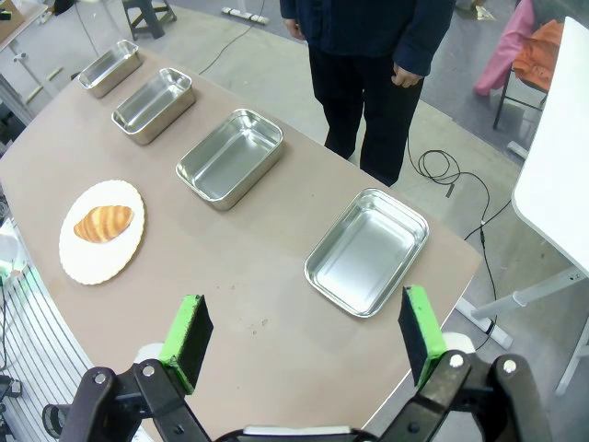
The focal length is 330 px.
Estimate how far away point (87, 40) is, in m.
2.104
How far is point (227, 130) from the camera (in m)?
0.615
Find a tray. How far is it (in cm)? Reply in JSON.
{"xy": [359, 262], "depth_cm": 52.4}
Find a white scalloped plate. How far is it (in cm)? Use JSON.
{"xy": [90, 262], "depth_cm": 56.1}
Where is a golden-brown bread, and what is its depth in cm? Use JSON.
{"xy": [105, 223], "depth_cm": 56.3}
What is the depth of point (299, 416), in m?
0.439
